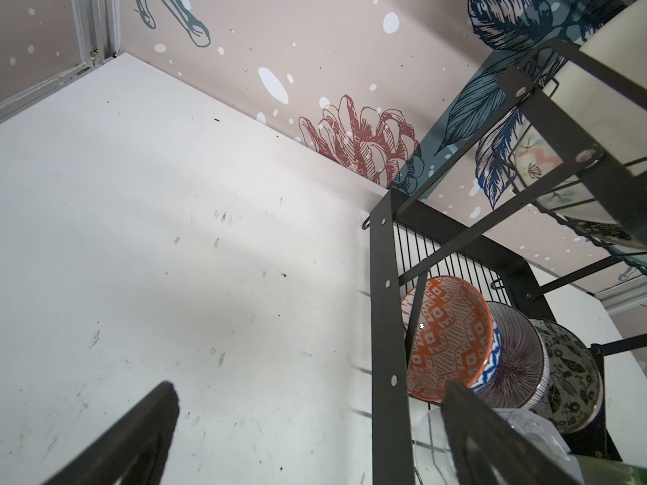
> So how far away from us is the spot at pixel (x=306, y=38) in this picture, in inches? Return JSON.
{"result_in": 16.1}
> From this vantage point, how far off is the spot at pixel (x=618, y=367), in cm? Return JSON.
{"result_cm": 57.3}
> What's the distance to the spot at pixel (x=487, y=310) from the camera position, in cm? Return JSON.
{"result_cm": 24.8}
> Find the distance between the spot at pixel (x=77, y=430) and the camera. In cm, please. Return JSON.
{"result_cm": 17.7}
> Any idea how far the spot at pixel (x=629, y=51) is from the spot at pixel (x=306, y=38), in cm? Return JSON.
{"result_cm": 35.8}
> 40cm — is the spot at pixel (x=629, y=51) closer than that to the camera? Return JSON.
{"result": true}
